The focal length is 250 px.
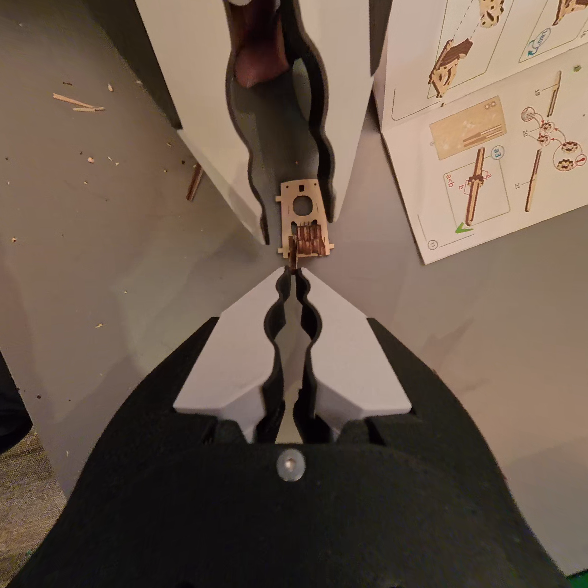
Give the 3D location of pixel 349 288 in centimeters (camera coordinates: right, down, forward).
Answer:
(3.8, -0.3, 16.9)

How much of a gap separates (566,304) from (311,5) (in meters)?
0.218

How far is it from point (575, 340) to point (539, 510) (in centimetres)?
12.9

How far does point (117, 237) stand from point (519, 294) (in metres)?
0.274

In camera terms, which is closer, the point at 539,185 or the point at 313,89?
the point at 313,89

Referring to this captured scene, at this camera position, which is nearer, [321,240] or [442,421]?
[442,421]

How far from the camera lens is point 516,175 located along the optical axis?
15.4cm

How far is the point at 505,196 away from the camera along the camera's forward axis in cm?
15.6

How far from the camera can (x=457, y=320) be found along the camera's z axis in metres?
0.168

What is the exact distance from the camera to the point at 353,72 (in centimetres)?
9.5

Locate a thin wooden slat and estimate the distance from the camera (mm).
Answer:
(292,251), 156 mm

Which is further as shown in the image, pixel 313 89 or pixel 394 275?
pixel 394 275

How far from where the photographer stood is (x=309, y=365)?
0.075 metres

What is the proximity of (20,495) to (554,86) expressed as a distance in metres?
1.778

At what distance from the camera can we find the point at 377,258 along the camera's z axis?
166 mm

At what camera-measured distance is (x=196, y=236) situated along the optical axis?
0.551ft

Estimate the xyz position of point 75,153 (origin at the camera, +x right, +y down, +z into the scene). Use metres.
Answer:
(-0.145, -0.093, 0.164)

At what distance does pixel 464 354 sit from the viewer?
0.170 metres
